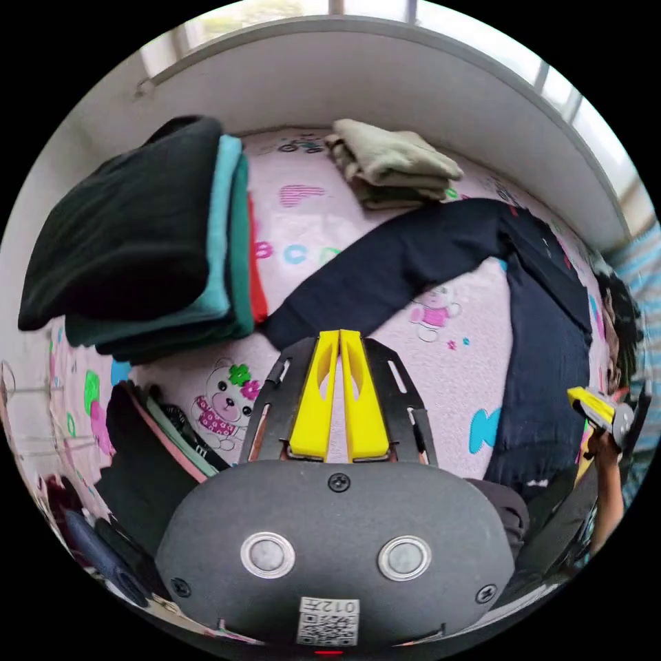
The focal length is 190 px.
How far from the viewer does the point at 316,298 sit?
36.1 cm

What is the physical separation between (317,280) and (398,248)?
0.633ft

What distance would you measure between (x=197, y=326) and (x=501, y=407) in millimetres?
598

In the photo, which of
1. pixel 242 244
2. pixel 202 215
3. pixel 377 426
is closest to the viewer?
pixel 377 426

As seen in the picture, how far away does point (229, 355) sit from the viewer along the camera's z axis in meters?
0.335

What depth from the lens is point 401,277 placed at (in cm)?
37.2

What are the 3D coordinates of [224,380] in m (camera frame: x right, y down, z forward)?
(-0.207, 0.081, 0.325)

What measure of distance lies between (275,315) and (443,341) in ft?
1.120

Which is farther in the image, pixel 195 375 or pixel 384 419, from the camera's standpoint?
pixel 195 375

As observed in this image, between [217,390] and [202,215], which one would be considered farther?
[217,390]

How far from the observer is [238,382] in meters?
0.324

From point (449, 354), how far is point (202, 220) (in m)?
0.444

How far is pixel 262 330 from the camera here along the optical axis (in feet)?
1.139

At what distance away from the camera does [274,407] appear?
0.248 feet

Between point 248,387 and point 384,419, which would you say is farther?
point 248,387

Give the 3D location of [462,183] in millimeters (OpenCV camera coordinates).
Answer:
(477, -569, 482)

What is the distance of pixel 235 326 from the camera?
25.1cm

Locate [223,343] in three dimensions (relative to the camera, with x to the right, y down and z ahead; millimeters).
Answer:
(-214, 12, 340)

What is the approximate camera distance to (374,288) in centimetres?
36.8

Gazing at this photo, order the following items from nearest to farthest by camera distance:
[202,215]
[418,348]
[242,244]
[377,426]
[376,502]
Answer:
1. [376,502]
2. [377,426]
3. [202,215]
4. [242,244]
5. [418,348]

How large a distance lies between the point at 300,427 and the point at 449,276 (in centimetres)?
45.0

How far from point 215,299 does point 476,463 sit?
0.547m

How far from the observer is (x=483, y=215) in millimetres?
437
